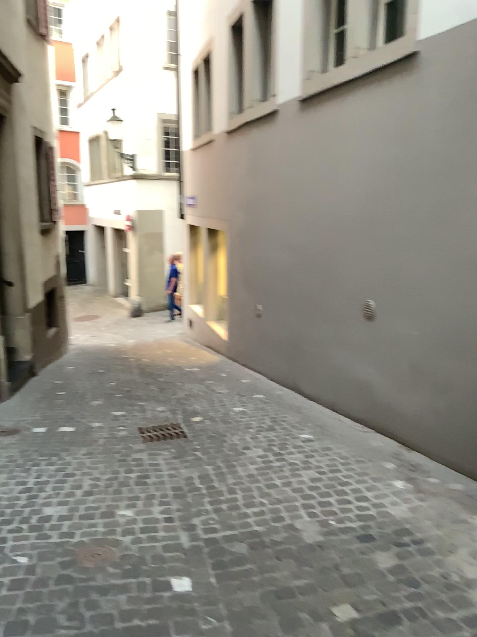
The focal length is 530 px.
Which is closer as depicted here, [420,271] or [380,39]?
[420,271]

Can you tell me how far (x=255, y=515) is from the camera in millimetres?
2924

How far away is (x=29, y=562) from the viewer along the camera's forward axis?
245 cm

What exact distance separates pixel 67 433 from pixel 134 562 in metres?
2.14

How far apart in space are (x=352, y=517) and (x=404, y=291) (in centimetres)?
169

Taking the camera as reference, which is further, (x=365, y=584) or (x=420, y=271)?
(x=420, y=271)

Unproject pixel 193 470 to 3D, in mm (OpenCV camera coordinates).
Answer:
(-294, 1068, 3586)

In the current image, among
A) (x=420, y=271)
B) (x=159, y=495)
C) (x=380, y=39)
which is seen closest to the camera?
(x=159, y=495)

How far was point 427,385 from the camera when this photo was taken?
3645 mm

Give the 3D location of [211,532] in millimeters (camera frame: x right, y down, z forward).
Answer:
(-136, 1140, 2750)

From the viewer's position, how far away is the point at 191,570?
2.42m

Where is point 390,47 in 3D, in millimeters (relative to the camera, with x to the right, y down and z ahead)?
(1083, -1873, 3779)

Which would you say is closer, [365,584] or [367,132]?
[365,584]

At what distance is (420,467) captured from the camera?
3.49 metres

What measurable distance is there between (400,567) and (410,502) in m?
0.68

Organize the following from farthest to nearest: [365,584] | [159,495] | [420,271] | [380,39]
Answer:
[380,39], [420,271], [159,495], [365,584]

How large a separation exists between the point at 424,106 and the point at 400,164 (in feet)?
1.36

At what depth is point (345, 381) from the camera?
470 centimetres

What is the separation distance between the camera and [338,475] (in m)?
3.41

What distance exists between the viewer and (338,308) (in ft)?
15.6

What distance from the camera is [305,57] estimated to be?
4.97 meters

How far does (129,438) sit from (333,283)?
221 centimetres

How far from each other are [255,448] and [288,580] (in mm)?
1675
